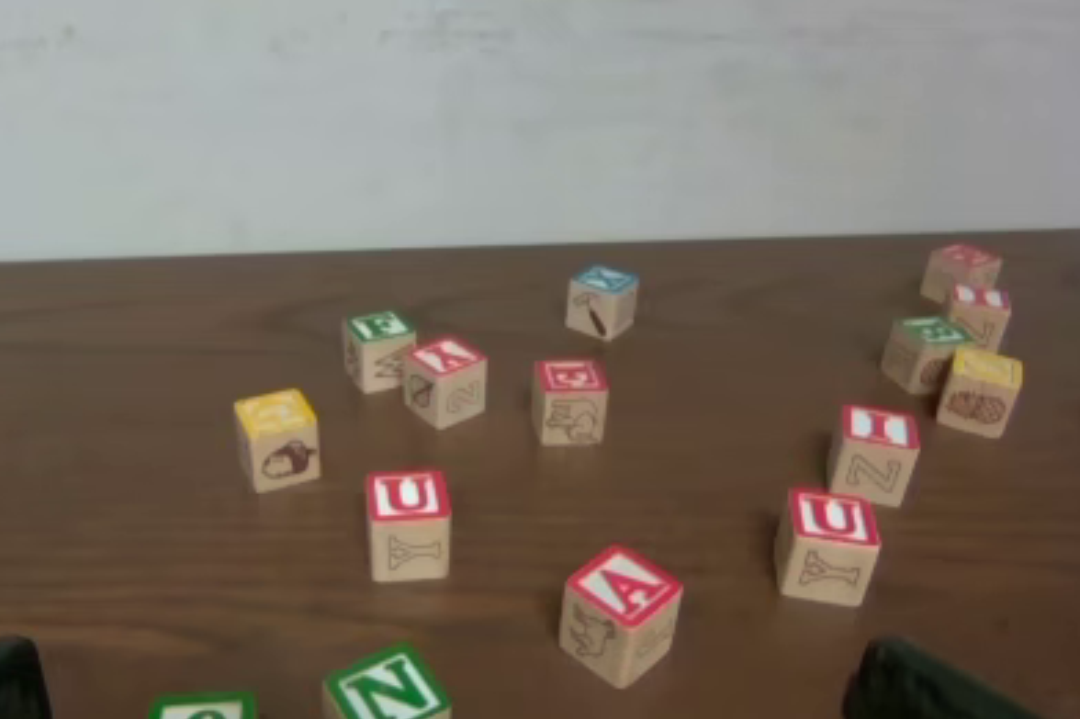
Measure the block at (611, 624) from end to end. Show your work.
True size ≈ 4.3 cm
Edges: (582, 666), (654, 564)
Size in pixels = √((654 − 582)² + (666 − 564)²) = 125 px
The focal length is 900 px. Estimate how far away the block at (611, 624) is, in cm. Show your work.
Distance = focal length × true size ÷ size in pixels = 900 × 4.3 ÷ 125 = 31.0 cm
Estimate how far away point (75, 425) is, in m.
0.441
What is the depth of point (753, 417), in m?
0.450
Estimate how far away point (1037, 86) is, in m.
0.616
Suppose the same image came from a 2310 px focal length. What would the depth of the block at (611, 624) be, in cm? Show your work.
Distance = focal length × true size ÷ size in pixels = 2310 × 4.3 ÷ 125 = 79.5 cm
